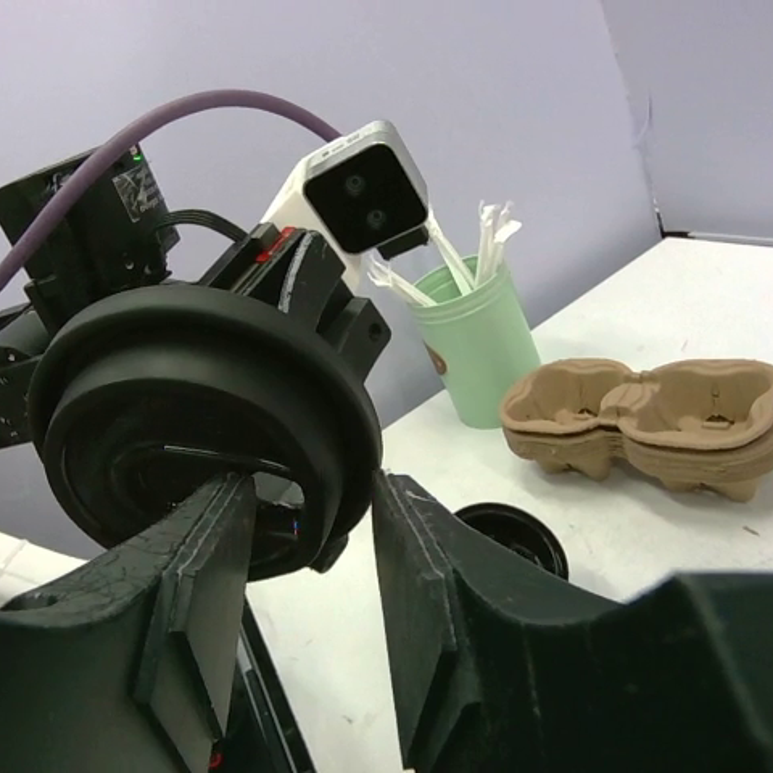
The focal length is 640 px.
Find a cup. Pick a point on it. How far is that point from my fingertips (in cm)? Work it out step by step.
Where the fingertips would meet: at (304, 464), depth ≈ 14.9 cm
Cup: at (475, 334), depth ≈ 63.0 cm
Ahead = object depth - fingertip depth = 63.0 - 14.9 = 48.1 cm
Right of the fingertips ≈ 16.1 cm
Down from the fingertips ≈ -6.9 cm
Total distance = √(ahead² + right² + down²) = √(48.1² + 16.1² + (-6.9)²) = 51.2 cm
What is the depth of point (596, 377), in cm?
55.2
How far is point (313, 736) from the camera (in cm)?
46.2
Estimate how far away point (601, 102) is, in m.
0.790
